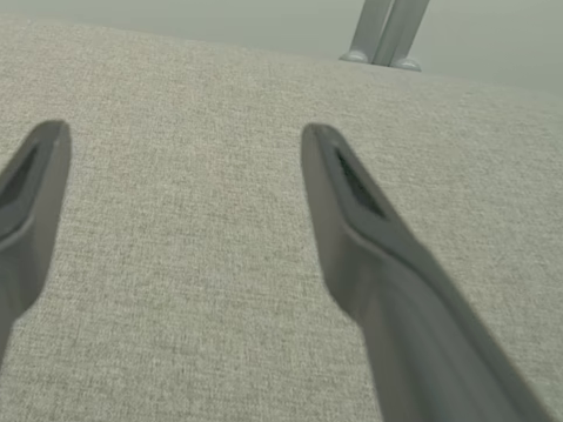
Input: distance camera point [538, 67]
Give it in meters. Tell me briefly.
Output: The depth is 0.771 m.
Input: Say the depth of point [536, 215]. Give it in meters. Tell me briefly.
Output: 0.316 m or so.
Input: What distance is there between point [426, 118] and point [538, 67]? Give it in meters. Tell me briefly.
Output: I'd say 0.478 m.
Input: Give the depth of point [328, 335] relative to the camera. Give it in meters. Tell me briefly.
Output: Its depth is about 0.232 m.
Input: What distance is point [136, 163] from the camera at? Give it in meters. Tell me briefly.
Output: I'd estimate 0.276 m.
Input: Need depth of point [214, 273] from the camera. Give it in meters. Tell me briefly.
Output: 0.239 m.
